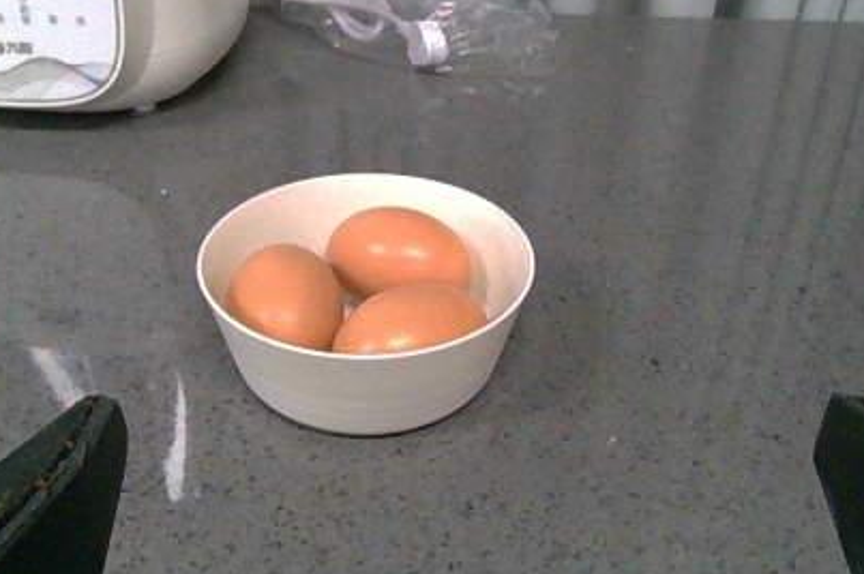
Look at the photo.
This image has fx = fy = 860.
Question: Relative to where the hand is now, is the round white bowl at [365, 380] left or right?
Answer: Left.

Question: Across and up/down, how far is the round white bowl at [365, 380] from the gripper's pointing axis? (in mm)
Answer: 15 mm to the left; 102 mm down.

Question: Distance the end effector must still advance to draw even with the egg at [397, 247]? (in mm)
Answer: 202 mm.

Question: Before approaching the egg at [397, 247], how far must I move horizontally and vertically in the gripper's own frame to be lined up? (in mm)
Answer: 4 mm to the left; 99 mm down.

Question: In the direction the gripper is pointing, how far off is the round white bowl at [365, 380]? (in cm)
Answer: 12.9 cm.

